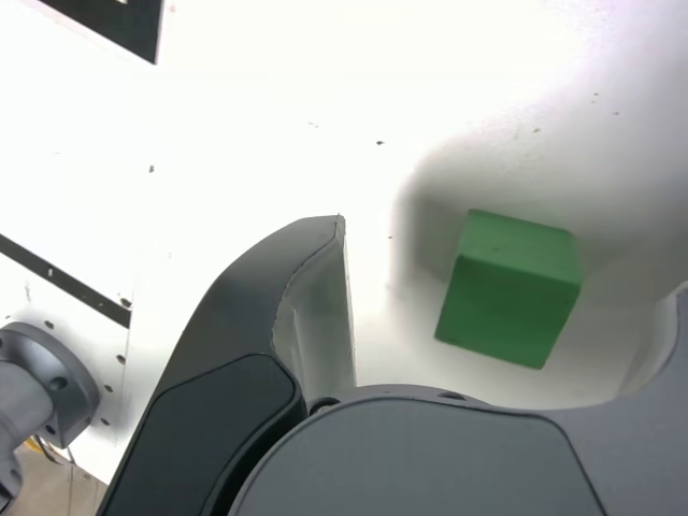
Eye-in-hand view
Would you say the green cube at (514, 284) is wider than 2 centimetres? Yes.
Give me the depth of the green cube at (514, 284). About 0.137 metres.
